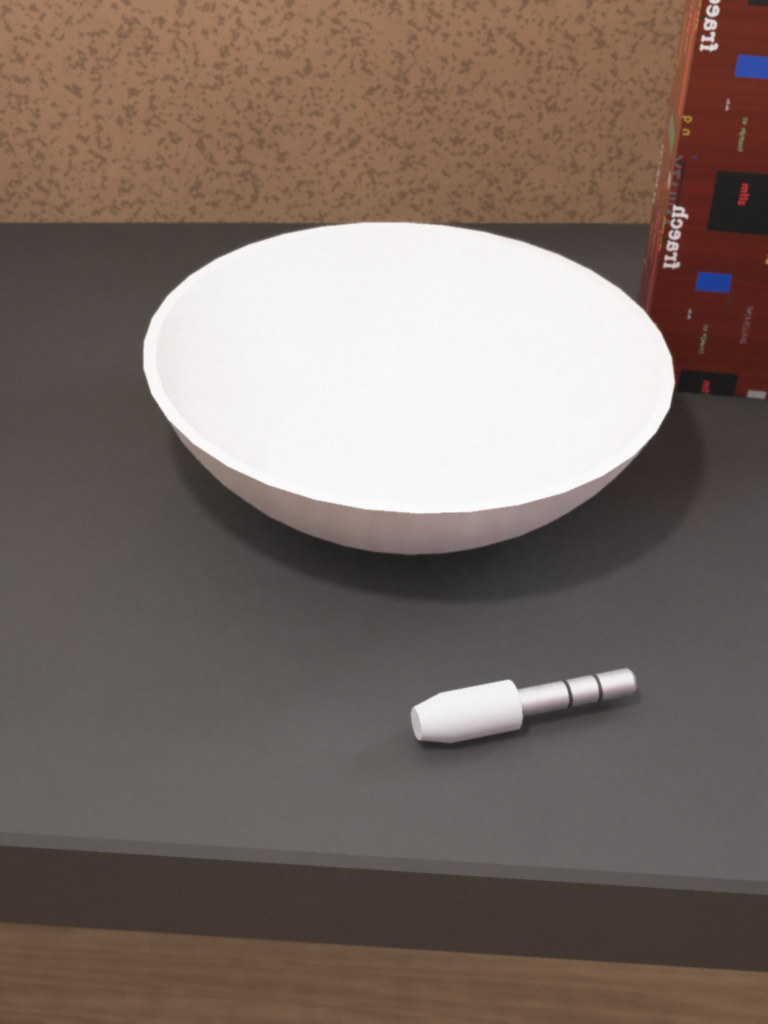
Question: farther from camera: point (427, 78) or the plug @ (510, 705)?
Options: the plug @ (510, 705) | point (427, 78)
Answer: point (427, 78)

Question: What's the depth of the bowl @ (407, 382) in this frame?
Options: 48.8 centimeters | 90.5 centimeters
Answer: 48.8 centimeters

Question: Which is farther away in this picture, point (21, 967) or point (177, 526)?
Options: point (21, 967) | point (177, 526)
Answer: point (21, 967)

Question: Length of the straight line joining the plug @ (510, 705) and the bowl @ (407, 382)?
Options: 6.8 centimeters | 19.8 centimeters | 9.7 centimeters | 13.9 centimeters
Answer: 13.9 centimeters

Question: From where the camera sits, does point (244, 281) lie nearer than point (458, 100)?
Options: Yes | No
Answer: Yes

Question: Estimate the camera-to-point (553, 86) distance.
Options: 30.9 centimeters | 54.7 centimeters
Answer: 54.7 centimeters

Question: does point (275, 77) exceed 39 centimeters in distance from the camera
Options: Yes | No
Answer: Yes

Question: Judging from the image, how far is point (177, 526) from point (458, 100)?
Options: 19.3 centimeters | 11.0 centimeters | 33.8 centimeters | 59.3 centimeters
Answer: 19.3 centimeters

